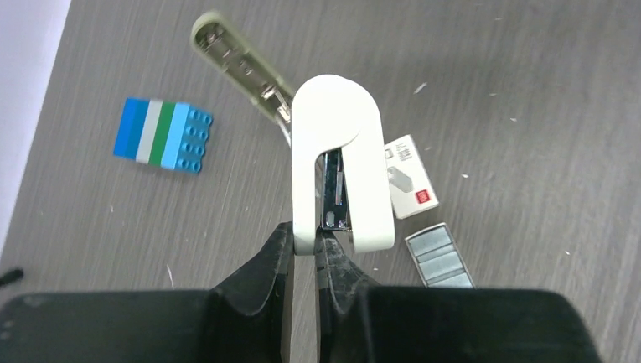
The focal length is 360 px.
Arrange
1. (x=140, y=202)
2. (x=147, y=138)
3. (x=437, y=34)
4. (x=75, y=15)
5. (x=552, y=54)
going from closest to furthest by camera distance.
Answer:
(x=552, y=54)
(x=437, y=34)
(x=147, y=138)
(x=140, y=202)
(x=75, y=15)

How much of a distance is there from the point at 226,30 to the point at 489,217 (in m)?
0.218

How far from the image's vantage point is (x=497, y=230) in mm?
248

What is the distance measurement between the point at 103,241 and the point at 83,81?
8.66 inches

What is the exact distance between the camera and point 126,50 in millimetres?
439

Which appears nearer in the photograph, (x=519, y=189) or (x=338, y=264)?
(x=338, y=264)

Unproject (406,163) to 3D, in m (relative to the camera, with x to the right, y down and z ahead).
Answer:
(0.062, -0.013, 0.263)

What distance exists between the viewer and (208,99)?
14.66 inches

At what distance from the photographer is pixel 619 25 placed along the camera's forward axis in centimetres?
23.6

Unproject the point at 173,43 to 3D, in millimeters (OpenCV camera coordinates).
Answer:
(-167, -157, 406)

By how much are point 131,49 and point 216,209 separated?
246 millimetres

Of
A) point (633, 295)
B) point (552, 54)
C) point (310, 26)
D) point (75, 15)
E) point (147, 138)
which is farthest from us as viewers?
point (75, 15)

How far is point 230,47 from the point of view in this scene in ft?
0.803

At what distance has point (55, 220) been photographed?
0.455 metres

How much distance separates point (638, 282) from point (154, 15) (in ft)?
1.670

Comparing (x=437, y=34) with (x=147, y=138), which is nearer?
(x=437, y=34)

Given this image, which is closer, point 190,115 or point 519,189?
point 519,189

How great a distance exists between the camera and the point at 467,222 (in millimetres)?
256

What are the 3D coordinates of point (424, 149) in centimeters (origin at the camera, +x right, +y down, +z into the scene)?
(7.8, -2.4, 27.5)

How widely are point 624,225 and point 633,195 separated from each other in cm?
1.9

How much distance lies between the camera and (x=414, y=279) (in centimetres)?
26.5

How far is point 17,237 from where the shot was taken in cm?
48.7

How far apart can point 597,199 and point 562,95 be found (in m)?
0.071
